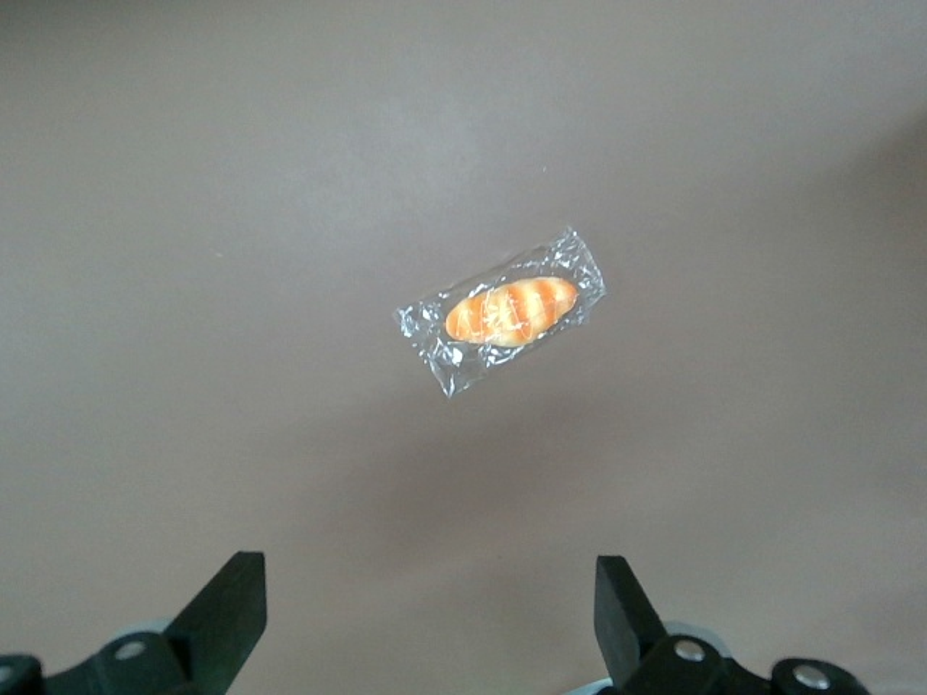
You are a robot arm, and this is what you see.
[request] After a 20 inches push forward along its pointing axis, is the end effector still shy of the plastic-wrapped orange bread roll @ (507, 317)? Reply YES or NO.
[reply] NO.
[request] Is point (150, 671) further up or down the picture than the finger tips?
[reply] Down.
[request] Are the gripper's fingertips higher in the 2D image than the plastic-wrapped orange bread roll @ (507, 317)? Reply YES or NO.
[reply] NO.
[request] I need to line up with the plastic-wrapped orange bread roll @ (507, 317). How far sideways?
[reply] Right 5.4 centimetres.
